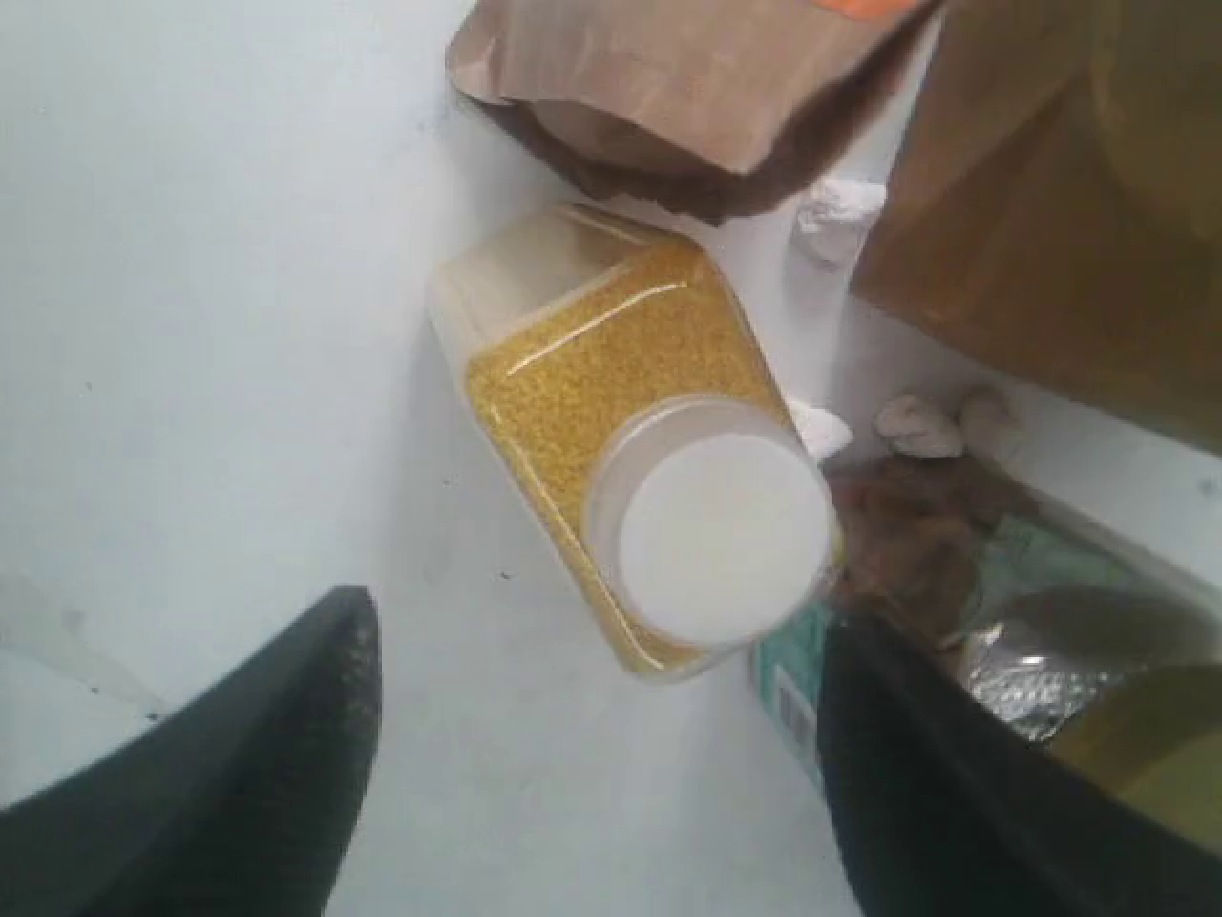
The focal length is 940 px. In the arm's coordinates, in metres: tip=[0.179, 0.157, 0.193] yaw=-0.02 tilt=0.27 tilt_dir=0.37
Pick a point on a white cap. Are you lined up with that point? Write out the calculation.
White cap: pixel (722, 533)
Where the gripper would land: (526, 515)
Offset right in the image ~ 0.026 m
Offset up in the image ~ 0.006 m
Image right, in the arm's axes = (cos(yaw), sin(yaw)) = (cos(-0.02), sin(-0.02)) = (1.000, -0.020)
Image up, in the arm's axes = (-sin(yaw), cos(yaw)) = (0.020, 1.000)
Move = offset right * image right + offset up * image up = 0.026 * (1.000, -0.020) + 0.006 * (0.020, 1.000) = (0.026, 0.005) m
Goal = tip + move = (0.179, 0.157) + (0.026, 0.005) = (0.205, 0.162) m
Length of the move = sqrt(0.026**2 + 0.005**2) = 0.026 m
Lined up (within 0.02 m)? 0.026 >= 0.02, so no
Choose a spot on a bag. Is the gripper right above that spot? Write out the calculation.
Bag: pixel (1068, 211)
Where the gripper would land: (526, 515)
Offset right in the image ~ 0.146 m
Offset up in the image ~ 0.054 m
Image right, in the arm's axes = (cos(yaw), sin(yaw)) = (cos(-0.02), sin(-0.02)) = (1.000, -0.020)
Image up, in the arm's axes = (-sin(yaw), cos(yaw)) = (0.020, 1.000)
Move = offset right * image right + offset up * image up = 0.146 * (1.000, -0.020) + 0.054 * (0.020, 1.000) = (0.147, 0.051) m
Goal = tip + move = (0.179, 0.157) + (0.147, 0.051) = (0.326, 0.208) m
Length of the move = sqrt(0.147**2 + 0.051**2) = 0.156 m
Lined up (within 0.02 m)? 0.156 >= 0.02, so no
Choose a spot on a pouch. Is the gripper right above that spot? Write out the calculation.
Pouch: pixel (669, 94)
Where the gripper would land: (526, 515)
Offset right in the image ~ 0.022 m
Offset up in the image ~ 0.072 m
Image right, in the arm's axes = (cos(yaw), sin(yaw)) = (cos(-0.02), sin(-0.02)) = (1.000, -0.020)
Image up, in the arm's axes = (-sin(yaw), cos(yaw)) = (0.020, 1.000)
Move = offset right * image right + offset up * image up = 0.022 * (1.000, -0.020) + 0.072 * (0.020, 1.000) = (0.023, 0.072) m
Goal = tip + move = (0.179, 0.157) + (0.023, 0.072) = (0.202, 0.229) m
Length of the move = sqrt(0.023**2 + 0.072**2) = 0.076 m
Lined up (within 0.02 m)? 0.076 >= 0.02, so no
